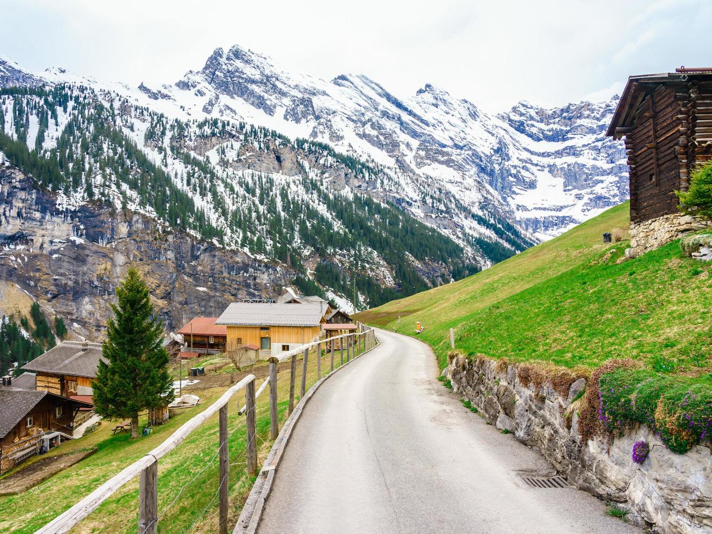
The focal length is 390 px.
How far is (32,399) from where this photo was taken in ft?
120

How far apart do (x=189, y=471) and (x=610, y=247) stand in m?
25.7

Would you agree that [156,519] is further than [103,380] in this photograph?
No

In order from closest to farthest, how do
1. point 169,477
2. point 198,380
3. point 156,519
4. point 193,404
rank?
point 156,519, point 169,477, point 193,404, point 198,380

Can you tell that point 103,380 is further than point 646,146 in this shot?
Yes

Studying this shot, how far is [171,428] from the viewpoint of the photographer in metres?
31.7

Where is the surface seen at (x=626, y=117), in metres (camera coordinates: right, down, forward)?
(16.76, -9.30, 25.38)

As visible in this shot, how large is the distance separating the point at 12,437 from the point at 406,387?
3873cm

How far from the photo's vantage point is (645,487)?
618cm

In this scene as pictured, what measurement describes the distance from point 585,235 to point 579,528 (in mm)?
57032

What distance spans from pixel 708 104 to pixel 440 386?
19.0m

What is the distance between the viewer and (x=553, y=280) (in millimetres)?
24540

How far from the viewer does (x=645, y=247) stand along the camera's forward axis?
20.2 m

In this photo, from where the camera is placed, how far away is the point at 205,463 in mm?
13100

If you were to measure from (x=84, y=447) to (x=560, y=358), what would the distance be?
41.1 meters

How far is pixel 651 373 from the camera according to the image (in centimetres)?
720

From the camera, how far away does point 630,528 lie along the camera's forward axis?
619 cm

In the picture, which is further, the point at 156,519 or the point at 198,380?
the point at 198,380

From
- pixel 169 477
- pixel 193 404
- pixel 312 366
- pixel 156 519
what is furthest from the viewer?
pixel 193 404

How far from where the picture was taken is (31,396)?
3693 cm

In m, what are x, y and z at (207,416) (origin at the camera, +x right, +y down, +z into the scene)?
(-2.16, 2.17, 5.63)

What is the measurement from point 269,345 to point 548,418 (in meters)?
54.6

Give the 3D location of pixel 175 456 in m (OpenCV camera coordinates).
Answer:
(-8.21, 8.60, 17.47)
